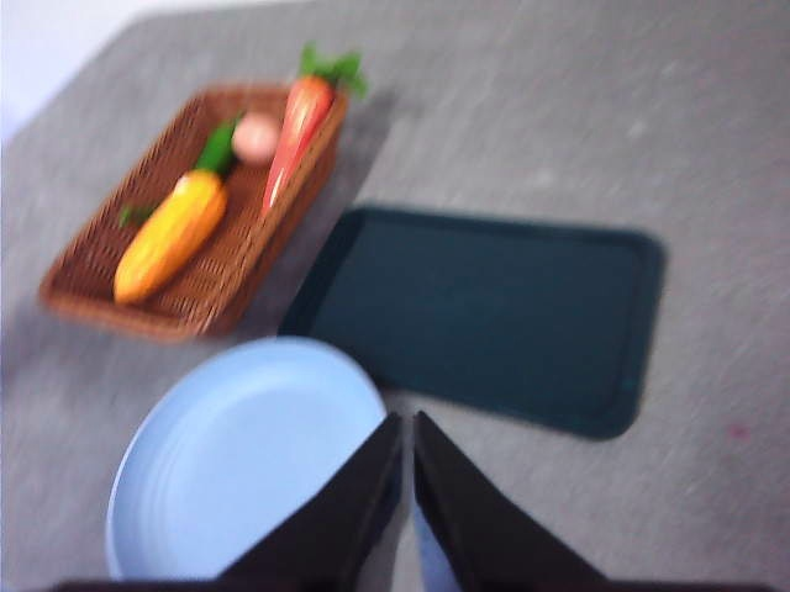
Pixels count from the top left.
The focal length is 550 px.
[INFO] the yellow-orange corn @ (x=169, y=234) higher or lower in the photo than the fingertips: higher
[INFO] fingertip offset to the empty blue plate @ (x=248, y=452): 11 cm to the left, 18 cm down and 22 cm forward
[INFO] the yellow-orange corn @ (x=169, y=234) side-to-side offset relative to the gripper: 21 cm to the left
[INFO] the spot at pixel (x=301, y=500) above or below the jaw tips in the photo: below
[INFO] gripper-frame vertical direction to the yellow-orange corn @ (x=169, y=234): down
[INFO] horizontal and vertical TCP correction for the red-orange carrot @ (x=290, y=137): 10 cm to the left and 2 cm up
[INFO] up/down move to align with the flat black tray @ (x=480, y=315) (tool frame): 9 cm down
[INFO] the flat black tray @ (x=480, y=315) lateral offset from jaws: 6 cm to the right
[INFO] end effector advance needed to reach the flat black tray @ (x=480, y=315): 27 cm
